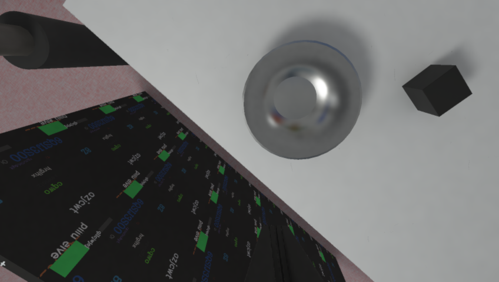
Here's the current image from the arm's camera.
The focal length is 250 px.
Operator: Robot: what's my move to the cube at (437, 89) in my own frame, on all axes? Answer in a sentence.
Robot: The fingertips will meet the cube at (437, 89) after a gripper-frame move of 281mm right, 25mm up and 297mm forward.
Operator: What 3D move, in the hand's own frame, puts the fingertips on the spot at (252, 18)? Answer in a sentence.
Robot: Relative to the gripper's fingertips, the spot at (252, 18) is positioned 9mm left, 133mm up and 357mm forward.
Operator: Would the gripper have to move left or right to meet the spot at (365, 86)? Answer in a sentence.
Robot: With respect to the fingers, the spot at (365, 86) is located on the right.
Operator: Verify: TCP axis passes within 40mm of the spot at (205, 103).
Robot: Nope.
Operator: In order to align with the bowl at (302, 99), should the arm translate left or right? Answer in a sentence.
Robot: Relative to the gripper, the bowl at (302, 99) is on the right.
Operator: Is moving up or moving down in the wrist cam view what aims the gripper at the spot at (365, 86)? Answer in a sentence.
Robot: For the fingers to point right at the spot at (365, 86), the wrist-cam view says move up.
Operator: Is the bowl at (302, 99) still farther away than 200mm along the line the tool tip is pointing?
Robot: Yep.
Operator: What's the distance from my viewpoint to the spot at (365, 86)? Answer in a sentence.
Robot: From the viewpoint of this photo, the spot at (365, 86) is 443mm away.
